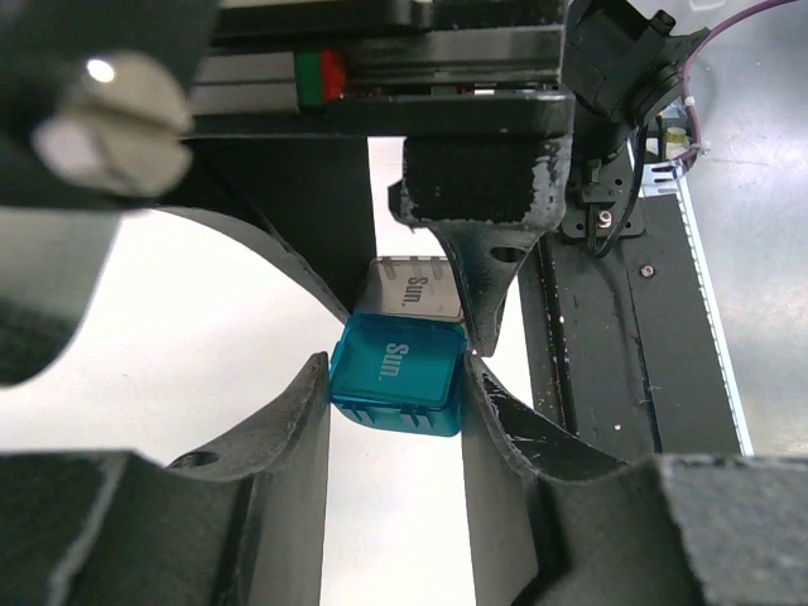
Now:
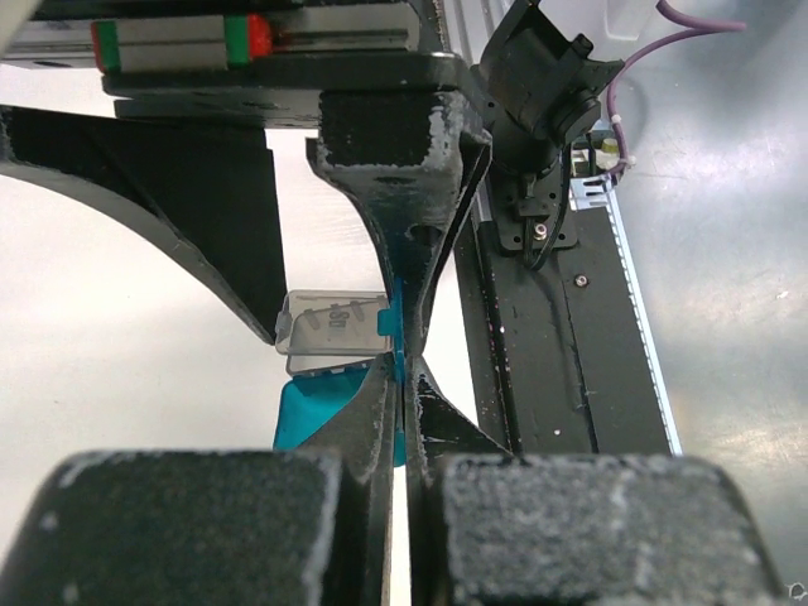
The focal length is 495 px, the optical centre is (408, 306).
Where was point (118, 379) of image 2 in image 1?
[180, 355]
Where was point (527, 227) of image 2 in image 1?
[590, 214]
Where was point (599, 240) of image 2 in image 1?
[667, 229]
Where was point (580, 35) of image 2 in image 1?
[659, 12]
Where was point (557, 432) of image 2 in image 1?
[617, 427]
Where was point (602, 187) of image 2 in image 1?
[672, 173]
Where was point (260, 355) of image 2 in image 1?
[316, 336]
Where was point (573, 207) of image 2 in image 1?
[641, 194]
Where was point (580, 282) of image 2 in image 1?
[646, 272]
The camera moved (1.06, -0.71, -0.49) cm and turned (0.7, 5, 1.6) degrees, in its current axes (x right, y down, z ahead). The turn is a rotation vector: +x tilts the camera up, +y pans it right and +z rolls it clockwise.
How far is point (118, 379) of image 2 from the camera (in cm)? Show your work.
Same point in image 1: (180, 355)
Lens distortion: small
With the camera's turn undone = (180, 355) rotated by (-0.7, -5, -1.6) degrees = (127, 371)
Disparity in x = 127 - 118 = 9 px, too small to triangulate
Depth ≈ 37.3 cm
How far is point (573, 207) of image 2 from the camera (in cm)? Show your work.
Same point in image 1: (641, 194)
Lens distortion: small
With the camera's turn undone = (641, 194) rotated by (-0.7, -5, -1.6) degrees = (587, 199)
Disparity in x = 587 - 573 = 14 px
Pixels from centre = 587 - 408 = 179 px
Depth = (focal length * move right - pixels from centre * move ahead) / disparity = (495 * 1.06 - 179 * (-0.49)) / 14 = (524.7 - (-87.71)) / 14 = 612.41 / 14 = 43.7 cm
